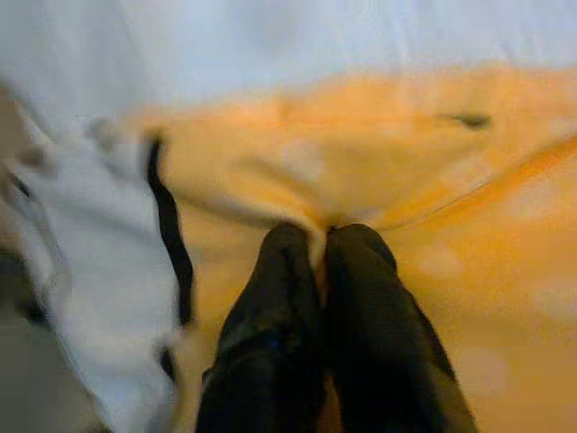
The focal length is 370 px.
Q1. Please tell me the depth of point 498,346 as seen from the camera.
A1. 8.4 centimetres.

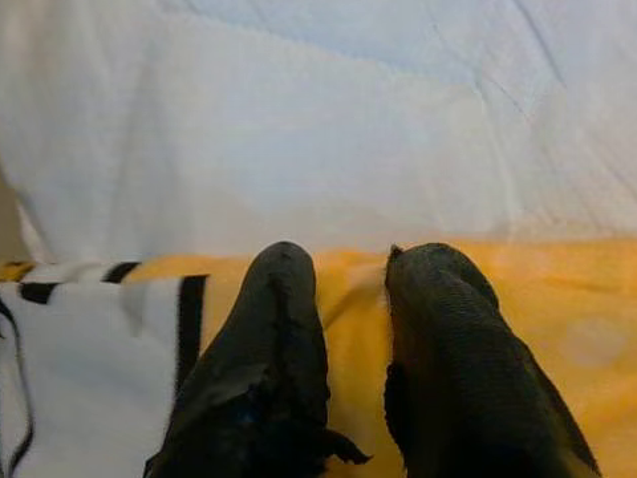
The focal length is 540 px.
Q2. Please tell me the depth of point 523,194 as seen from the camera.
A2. 12.6 centimetres.

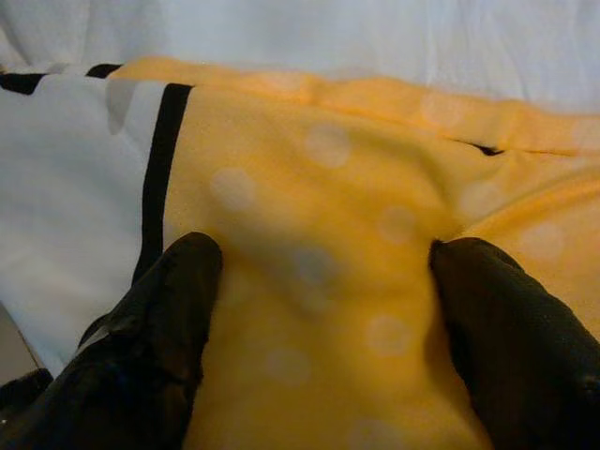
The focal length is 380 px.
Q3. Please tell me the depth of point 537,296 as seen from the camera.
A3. 6.9 centimetres.

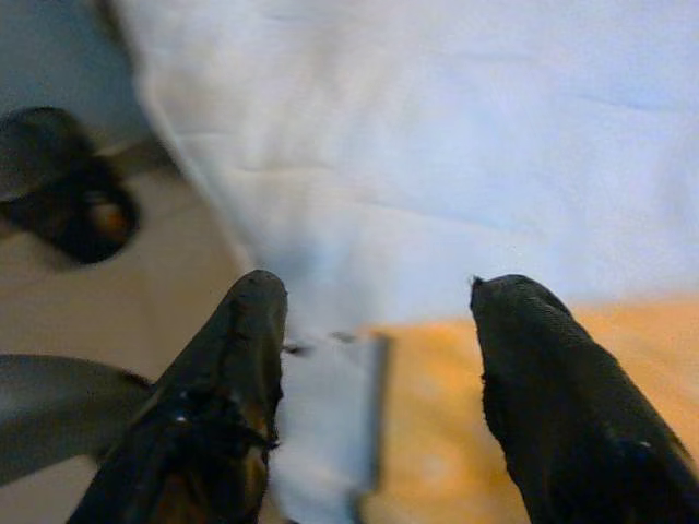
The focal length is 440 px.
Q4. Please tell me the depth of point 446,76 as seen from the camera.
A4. 21.7 centimetres.

